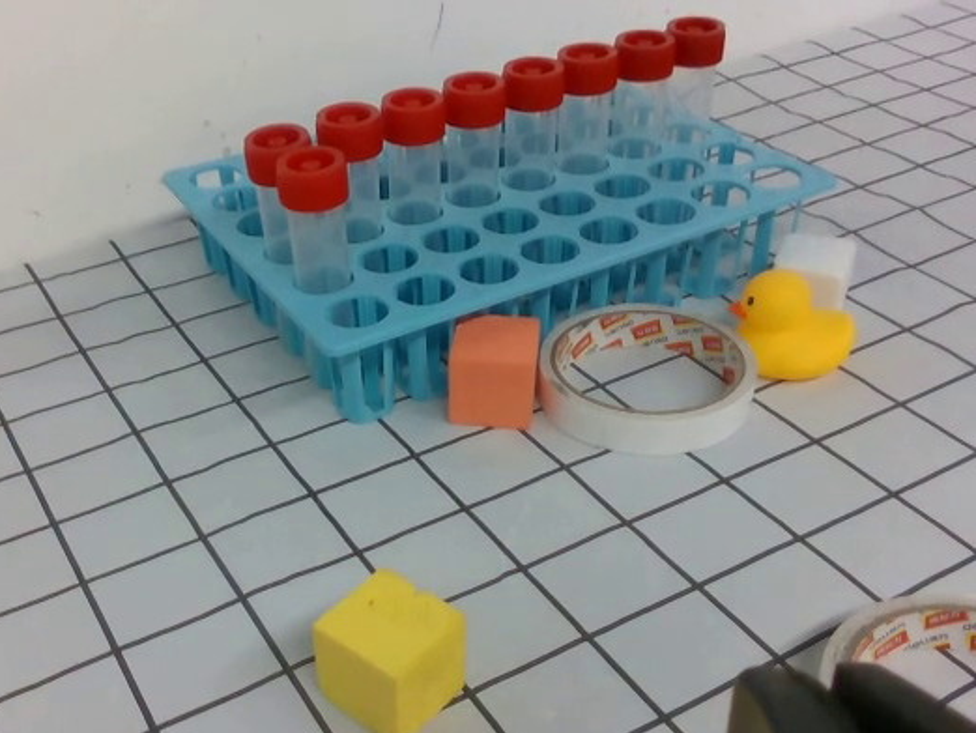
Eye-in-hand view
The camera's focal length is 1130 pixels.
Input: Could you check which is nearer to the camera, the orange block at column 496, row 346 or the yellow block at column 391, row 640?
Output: Closer: the yellow block
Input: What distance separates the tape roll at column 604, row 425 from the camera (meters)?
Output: I'd estimate 0.475m.
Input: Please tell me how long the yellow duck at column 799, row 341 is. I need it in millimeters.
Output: Maybe 53mm.
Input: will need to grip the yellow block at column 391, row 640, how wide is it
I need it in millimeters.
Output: Around 49mm, I'd say.
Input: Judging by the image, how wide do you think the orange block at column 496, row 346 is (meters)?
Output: Somewhere near 0.037m.
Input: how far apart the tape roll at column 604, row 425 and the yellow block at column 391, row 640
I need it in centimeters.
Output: Roughly 17.2cm in a straight line.
